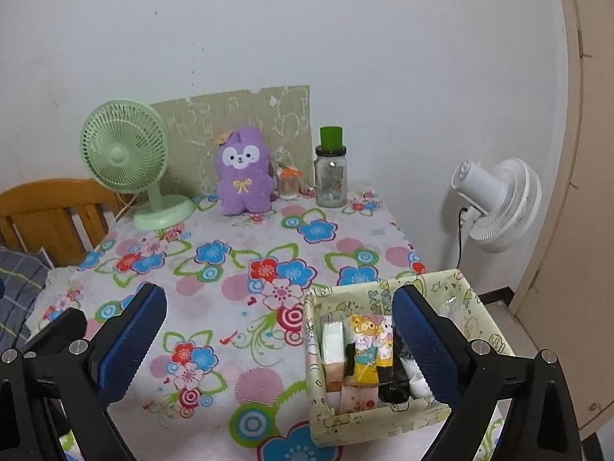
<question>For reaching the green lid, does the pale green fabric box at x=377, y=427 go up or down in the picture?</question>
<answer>Up.</answer>
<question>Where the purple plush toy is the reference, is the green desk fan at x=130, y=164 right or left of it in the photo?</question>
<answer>Left.</answer>
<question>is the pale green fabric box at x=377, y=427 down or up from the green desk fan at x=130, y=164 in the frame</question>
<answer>Down.</answer>
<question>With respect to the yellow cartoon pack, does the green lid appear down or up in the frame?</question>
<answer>Up.</answer>
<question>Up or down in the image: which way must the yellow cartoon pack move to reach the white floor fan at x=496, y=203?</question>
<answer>Up.</answer>
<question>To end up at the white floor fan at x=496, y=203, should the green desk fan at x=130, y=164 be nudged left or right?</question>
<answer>Right.</answer>
